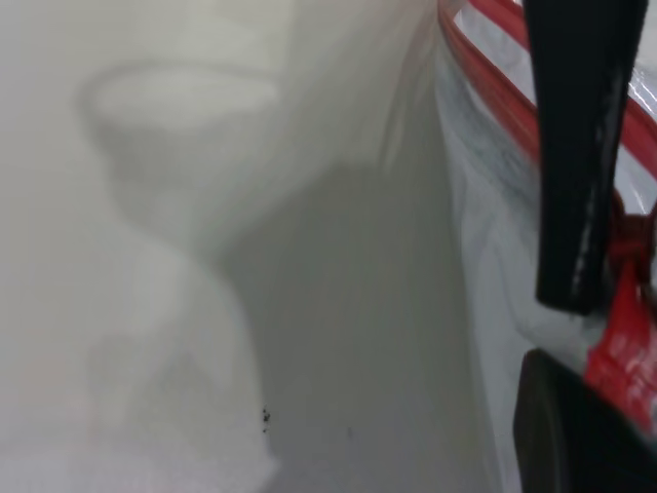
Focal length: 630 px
depth of the spot at 46,450
[centimetres] Number only.
19.3
depth of the spot at 214,30
[centimetres] Number only.
27.7
depth of the spot at 428,338
[centimetres] Number only.
24.5
depth of the spot at 319,31
[centimetres] Number only.
29.4
depth of the spot at 22,226
[centimetres] Number only.
22.0
